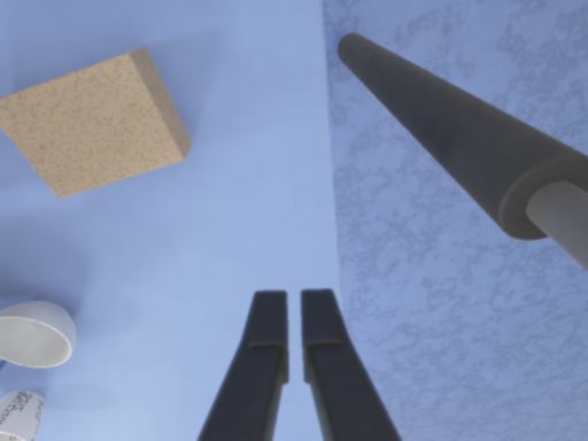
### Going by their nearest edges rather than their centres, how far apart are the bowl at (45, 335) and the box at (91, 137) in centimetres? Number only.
15

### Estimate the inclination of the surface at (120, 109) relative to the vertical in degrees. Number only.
90

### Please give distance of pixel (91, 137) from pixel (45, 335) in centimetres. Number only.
28

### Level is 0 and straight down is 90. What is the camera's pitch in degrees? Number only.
56

